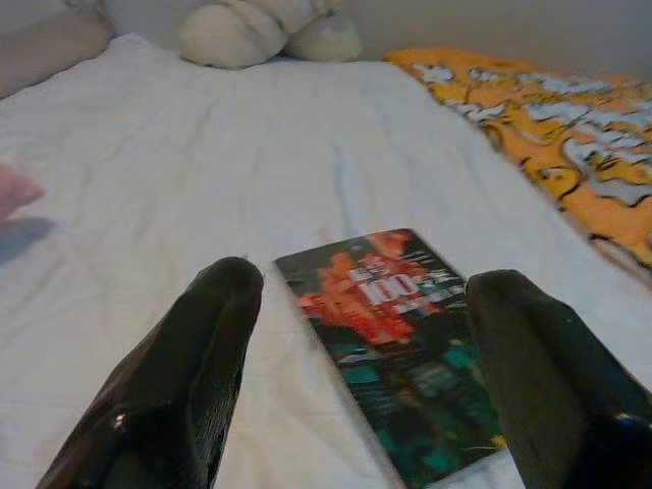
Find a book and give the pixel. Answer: x=397, y=336
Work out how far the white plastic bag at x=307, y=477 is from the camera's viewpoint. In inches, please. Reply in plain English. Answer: I'd need a view that shows the white plastic bag, and this one doesn't.
